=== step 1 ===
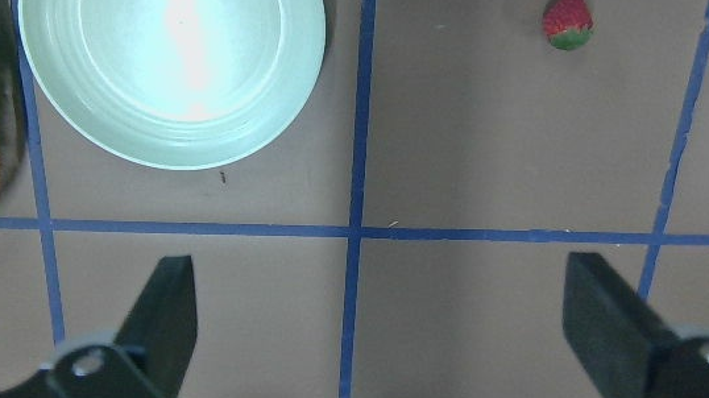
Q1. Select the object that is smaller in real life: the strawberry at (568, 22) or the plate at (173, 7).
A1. The strawberry

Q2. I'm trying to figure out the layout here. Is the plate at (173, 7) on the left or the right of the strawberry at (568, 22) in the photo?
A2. Left

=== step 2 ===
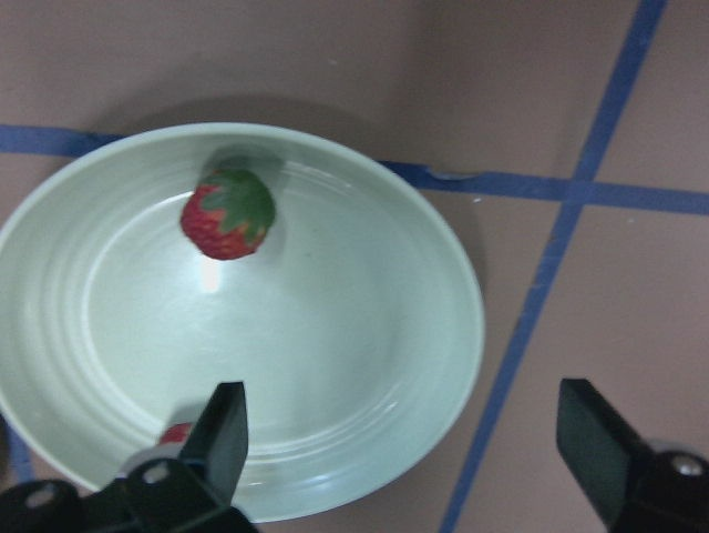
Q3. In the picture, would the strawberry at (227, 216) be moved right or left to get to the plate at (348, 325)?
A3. Right

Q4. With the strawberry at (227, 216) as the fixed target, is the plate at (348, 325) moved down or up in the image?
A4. Up

